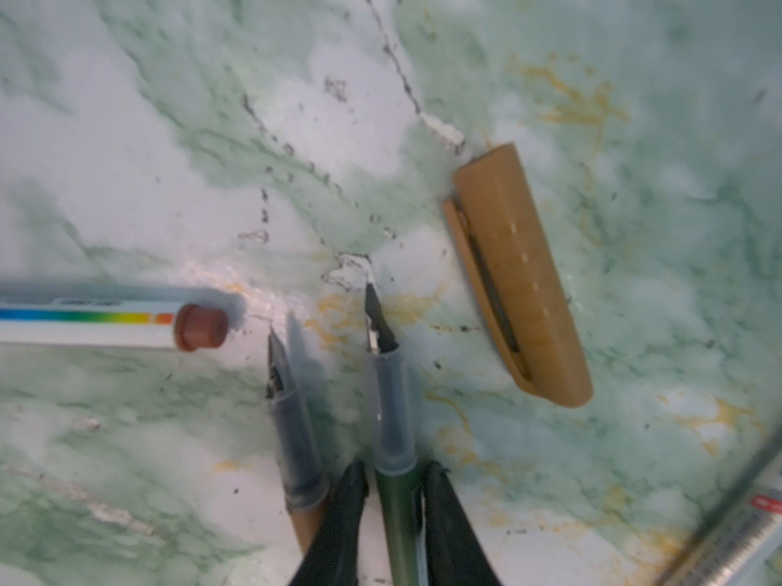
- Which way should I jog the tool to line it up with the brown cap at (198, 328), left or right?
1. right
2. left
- 2.
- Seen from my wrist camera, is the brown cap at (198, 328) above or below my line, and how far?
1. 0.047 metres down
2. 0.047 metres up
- 2.
